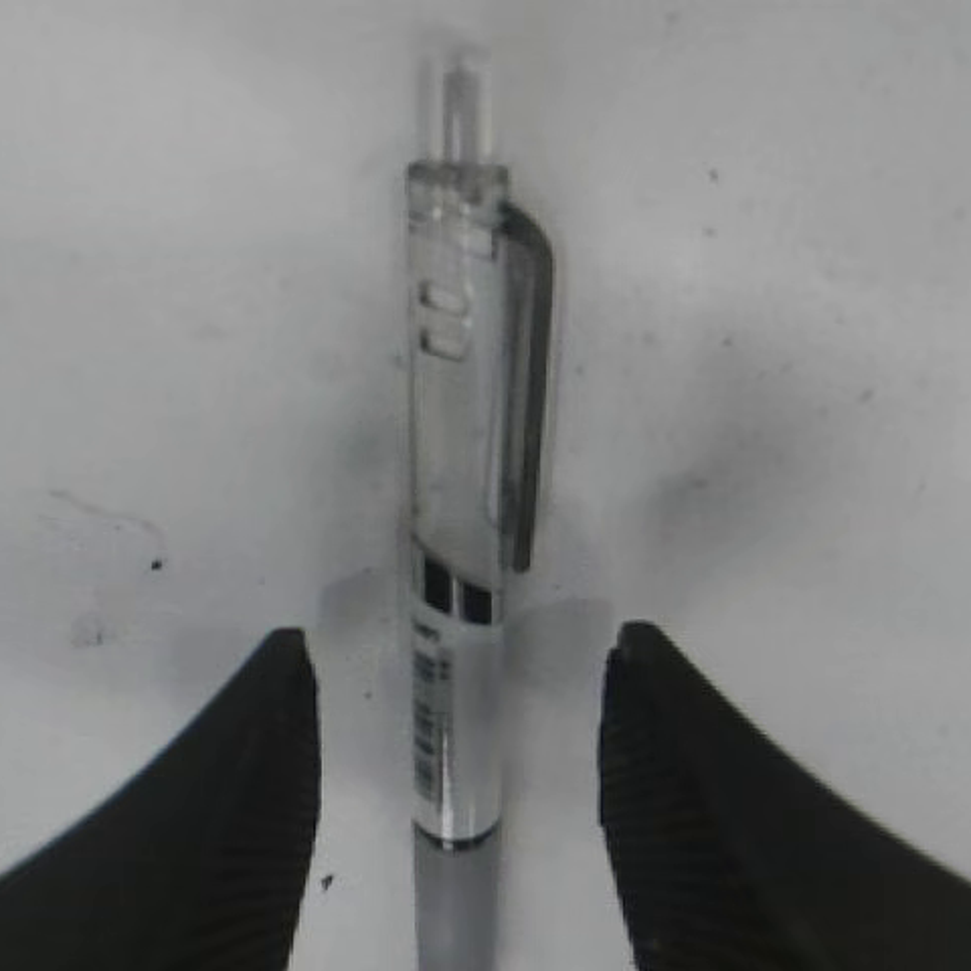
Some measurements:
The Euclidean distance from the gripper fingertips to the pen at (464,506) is 2.1 centimeters.
